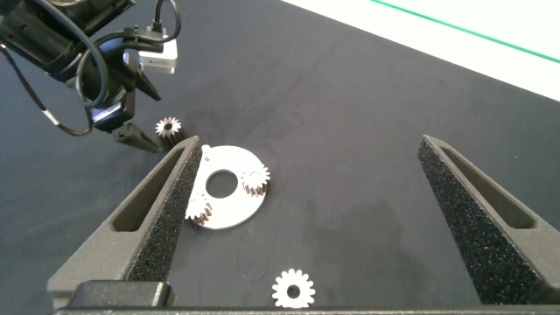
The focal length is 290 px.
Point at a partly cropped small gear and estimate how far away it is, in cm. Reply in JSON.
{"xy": [294, 292], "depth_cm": 34.8}
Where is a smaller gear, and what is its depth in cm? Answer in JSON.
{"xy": [199, 208], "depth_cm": 38.5}
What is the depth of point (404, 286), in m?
0.363
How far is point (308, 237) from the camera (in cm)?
39.7
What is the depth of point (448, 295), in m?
0.357
